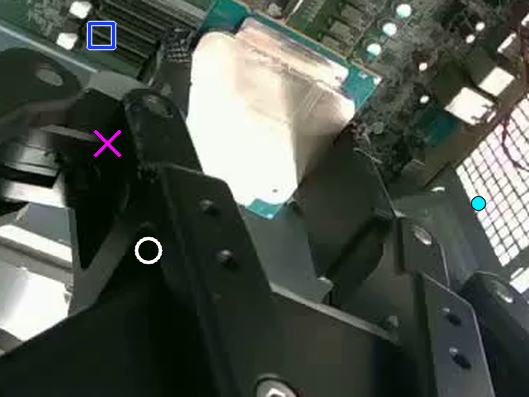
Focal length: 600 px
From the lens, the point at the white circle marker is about 8.8 cm away.
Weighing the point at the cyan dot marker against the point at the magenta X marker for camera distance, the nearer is the point at the magenta X marker.
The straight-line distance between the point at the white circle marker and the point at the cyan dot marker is 26.7 cm.
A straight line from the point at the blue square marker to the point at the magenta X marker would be 23.6 cm long.
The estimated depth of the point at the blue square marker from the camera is 31.9 cm.
